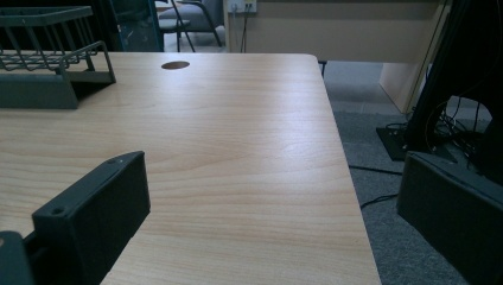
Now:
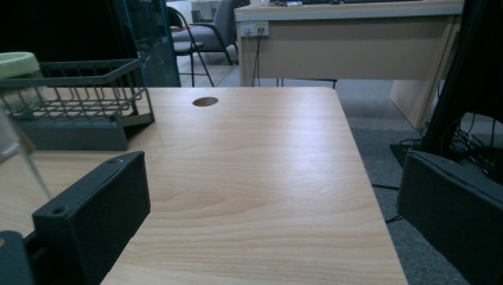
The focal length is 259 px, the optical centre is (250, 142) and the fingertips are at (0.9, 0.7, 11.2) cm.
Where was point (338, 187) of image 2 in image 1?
[306, 145]
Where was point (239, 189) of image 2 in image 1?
[194, 146]
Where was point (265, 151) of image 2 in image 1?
[231, 111]
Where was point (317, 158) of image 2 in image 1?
[286, 118]
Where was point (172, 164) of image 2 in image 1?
[125, 122]
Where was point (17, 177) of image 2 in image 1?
out of view
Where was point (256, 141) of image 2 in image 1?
[224, 102]
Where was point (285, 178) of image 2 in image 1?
[248, 136]
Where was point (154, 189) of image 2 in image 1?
[98, 146]
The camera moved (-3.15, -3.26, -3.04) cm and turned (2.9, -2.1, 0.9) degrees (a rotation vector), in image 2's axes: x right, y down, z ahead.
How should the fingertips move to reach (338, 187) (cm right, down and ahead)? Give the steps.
Match in image 1: (306, 145)
Lens distortion: small
Corrected for the turn = (306, 145) rotated by (-2.9, 2.1, -0.9) degrees = (316, 157)
Parallax in y = 157 - 187 = -30 px
Pixels from centre = 157 - 142 = 15 px
Depth = (focal length * move down - pixels from centre * move ahead) / parallax = (259 * (-3.26) - 15 * (-3.04)) / (-30) = (-844.34 - (-45.6)) / (-30) = -798.74 / (-30) = 26.6 cm
Right of the camera = (x - centre x) * depth / focal length = (338 - 250) * 26.6 / 259 = 9.0 cm
Down from the camera = (y - centre y) * depth / focal length = (187 - 142) * 26.6 / 259 = 4.6 cm
From the fingertips = (right, down, depth) - fingertips = (9.0, 4.6, 26.6) - (0.9, 0.7, 11.2) = (8.1, 3.9, 15.4) cm
Between the fingers? no
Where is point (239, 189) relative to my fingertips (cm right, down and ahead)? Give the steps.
Match in image 1: (194, 146)
Lens distortion: small
Corrected for the turn = (194, 146) rotated by (-2.9, 2.1, -0.9) degrees = (204, 160)
Parallax in x = 204 - 239 = -35 px
Pixels from centre = 204 - 250 = -46 px
Depth = (focal length * move right - pixels from centre * move ahead) / parallax = (259 * (-3.15) - (-46) * (-3.04)) / (-35) = (-815.85 - 139.84) / (-35) = -955.69 / (-35) = 27.3 cm
Right of the camera = (x - centre x) * depth / focal length = (239 - 250) * 27.3 / 259 = -1.2 cm
Down from the camera = (y - centre y) * depth / focal length = (189 - 142) * 27.3 / 259 = 5.0 cm
From the fingertips = (right, down, depth) - fingertips = (-1.2, 5.0, 27.3) - (0.9, 0.7, 11.2) = (-2.1, 4.3, 16.1) cm
Between the fingers? no
